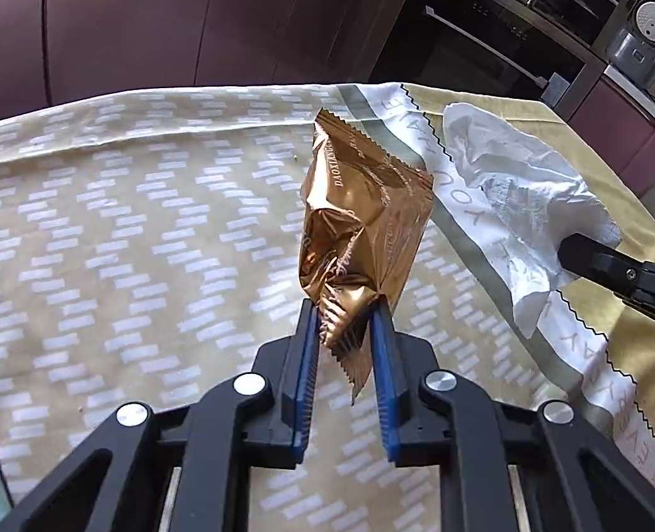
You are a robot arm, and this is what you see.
i need the depth for the spot at pixel (598, 51)
[mm]
roughly 1121 millimetres
i need the depth for the spot at pixel (219, 417)
[mm]
roughly 72 millimetres
i need the depth for the wrapper @ (363, 220)
[mm]
roughly 119 millimetres
i need the depth for the spot at pixel (347, 249)
[mm]
roughly 115 millimetres
i need the depth for the patterned tablecloth @ (99, 244)
[mm]
roughly 160 millimetres
i need the depth for the spot at pixel (286, 109)
[mm]
roughly 259 millimetres
Is the separation between the spot at pixel (347, 14) and the camera under 600 millimetres?
no
